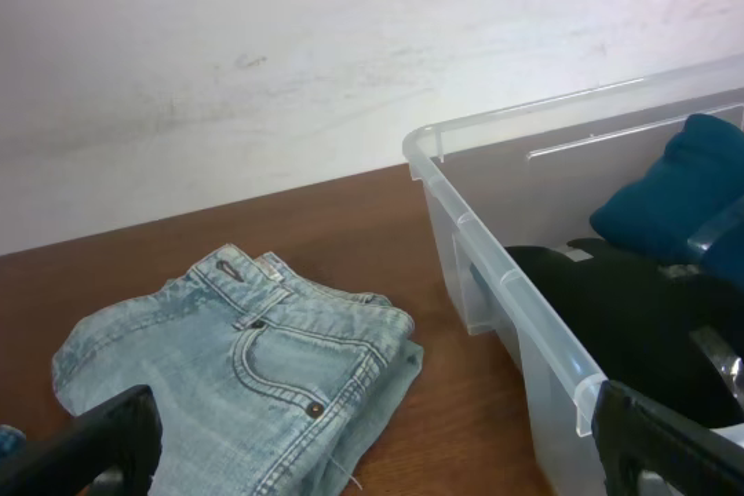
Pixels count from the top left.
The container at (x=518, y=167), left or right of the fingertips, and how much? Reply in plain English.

To line the gripper up with the container at (x=518, y=167), it needs to move 11.0 centimeters right.

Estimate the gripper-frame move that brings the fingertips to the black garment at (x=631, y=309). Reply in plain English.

The TCP reaches the black garment at (x=631, y=309) after a tool-frame translation of 13.8 centimeters right, 6.5 centimeters down and 13.4 centimeters forward.

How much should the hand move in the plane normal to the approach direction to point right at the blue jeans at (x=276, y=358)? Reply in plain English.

The alignment correction needed for the blue jeans at (x=276, y=358) in the gripper's frame is 7.0 centimeters left and 12.6 centimeters down.

